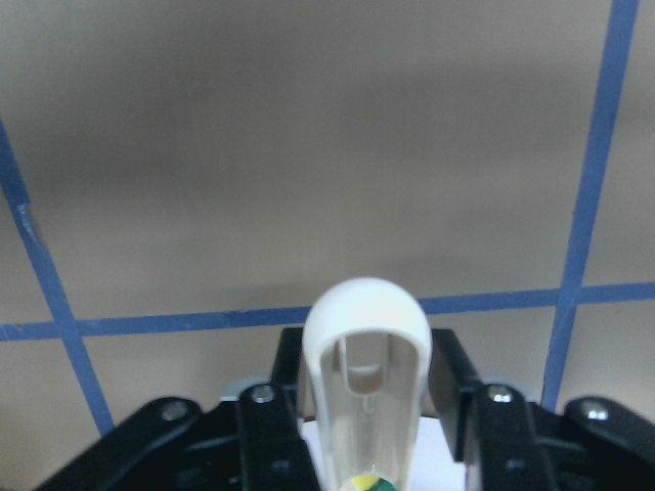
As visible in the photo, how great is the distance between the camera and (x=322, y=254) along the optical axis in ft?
0.701

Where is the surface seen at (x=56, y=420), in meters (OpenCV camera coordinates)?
(-0.145, 0.093, 0.248)

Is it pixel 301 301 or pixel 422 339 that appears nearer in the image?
pixel 422 339

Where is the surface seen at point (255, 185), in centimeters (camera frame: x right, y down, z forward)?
(-3.2, -2.5, 20.0)

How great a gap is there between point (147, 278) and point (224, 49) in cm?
10.7

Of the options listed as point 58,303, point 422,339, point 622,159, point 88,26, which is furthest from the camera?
point 58,303

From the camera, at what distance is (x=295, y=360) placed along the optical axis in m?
0.130

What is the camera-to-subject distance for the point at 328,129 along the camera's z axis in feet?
0.628

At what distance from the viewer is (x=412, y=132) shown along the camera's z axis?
0.632ft

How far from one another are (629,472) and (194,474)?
0.088 metres

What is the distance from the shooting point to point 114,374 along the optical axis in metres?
0.238

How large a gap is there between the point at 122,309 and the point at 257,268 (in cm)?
6.8

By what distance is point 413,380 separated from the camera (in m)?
0.139

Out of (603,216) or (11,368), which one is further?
(11,368)

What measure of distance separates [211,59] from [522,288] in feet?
0.554

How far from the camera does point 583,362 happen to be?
0.240 metres

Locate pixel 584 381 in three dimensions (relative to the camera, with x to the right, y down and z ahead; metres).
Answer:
(0.131, 0.071, 0.244)

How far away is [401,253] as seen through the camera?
0.214m

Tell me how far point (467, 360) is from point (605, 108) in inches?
5.12

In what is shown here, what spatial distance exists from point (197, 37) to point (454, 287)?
15.2cm

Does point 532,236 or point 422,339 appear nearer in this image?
point 422,339

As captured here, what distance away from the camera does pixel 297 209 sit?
205 mm

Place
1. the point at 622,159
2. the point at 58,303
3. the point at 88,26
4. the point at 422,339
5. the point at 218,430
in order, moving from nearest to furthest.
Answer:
the point at 218,430
the point at 422,339
the point at 88,26
the point at 622,159
the point at 58,303
